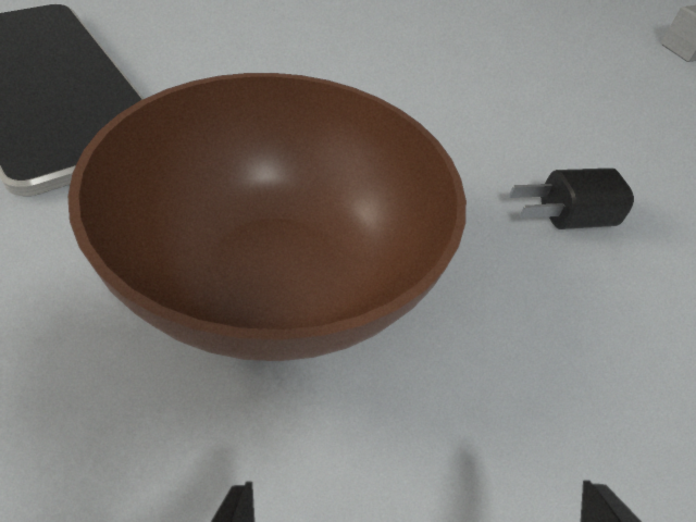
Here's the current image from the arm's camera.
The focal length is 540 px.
400 millimetres: is the plug at (579,198) farther than that from the camera? -> No
What distance separates the phone at (52,96) from the camera (mm)? Roughly is fine. Answer in a sentence. -> Its depth is about 253 millimetres.
Tell me: the surface at (221,41) or the bowl at (266,213), which is nearer the camera? Tell me briefly. -> Should be the bowl at (266,213).
So how far away from us is the surface at (310,215) in this picture (mm)? Roughly is fine. Tell me briefly. -> Looks like 224 millimetres.
Is it the surface at (635,335) or the surface at (541,510) that's farther from the camera? Tell me briefly. -> the surface at (635,335)
What distance separates the surface at (82,375) from the bowl at (266,213) (mm)? Roughly is fine. Tell me briefly. -> 91 millimetres or so.
Estimate the camera's range to the surface at (59,187). (in mm) Roughly is fine. Tell me briefly. -> 225 millimetres, roughly.
